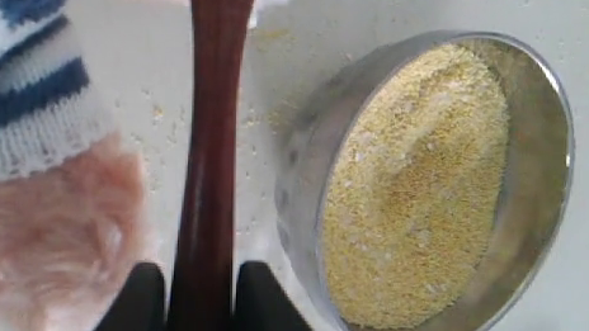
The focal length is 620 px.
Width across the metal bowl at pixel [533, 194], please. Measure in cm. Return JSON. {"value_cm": 13.5}
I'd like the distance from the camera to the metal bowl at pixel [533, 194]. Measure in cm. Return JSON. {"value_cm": 28.5}
